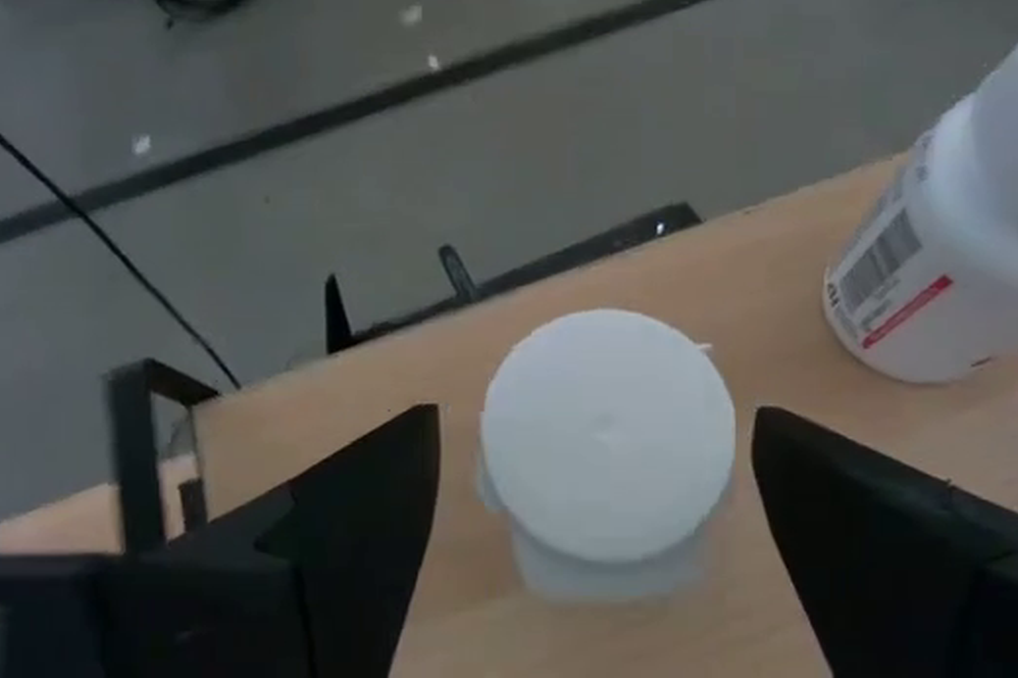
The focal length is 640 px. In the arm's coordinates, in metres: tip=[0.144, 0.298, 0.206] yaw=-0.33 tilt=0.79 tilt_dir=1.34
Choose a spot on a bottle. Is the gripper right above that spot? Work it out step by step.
Bottle: at (1015, 234)
Where the gripper would land: (610, 441)
Error right in the image ≈ 0.077 m
Error up in the image ≈ 0.037 m
Image right, in the arm's axes = (cos(yaw), sin(yaw)) = (cos(-0.33), sin(-0.33)) = (0.946, -0.324)
Image up, in the arm's axes = (-sin(yaw), cos(yaw)) = (0.324, 0.946)
Move = error right × image right + error up × image up = 0.077 × (0.946, -0.324) + 0.037 × (0.324, 0.946) = (0.085, 0.010) m
Target = tip + move = (0.144, 0.298) + (0.085, 0.010) = (0.229, 0.308) m
Length of the move = √(0.085² + 0.010²) = 0.086 m
Lined up (within 0.02 m)? 0.086 ≥ 0.02, so no
